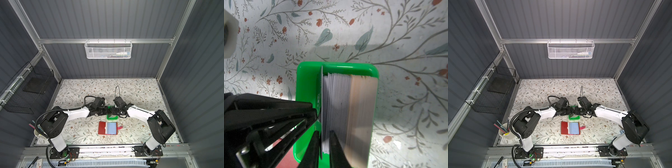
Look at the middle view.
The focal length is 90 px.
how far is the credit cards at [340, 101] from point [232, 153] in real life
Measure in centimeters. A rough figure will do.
9

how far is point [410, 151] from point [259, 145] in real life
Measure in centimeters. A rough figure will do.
16

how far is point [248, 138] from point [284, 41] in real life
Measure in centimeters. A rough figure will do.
16

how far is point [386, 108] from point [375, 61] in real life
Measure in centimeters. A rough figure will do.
6

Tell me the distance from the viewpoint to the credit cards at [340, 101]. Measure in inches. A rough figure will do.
4

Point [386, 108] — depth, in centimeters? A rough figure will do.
13

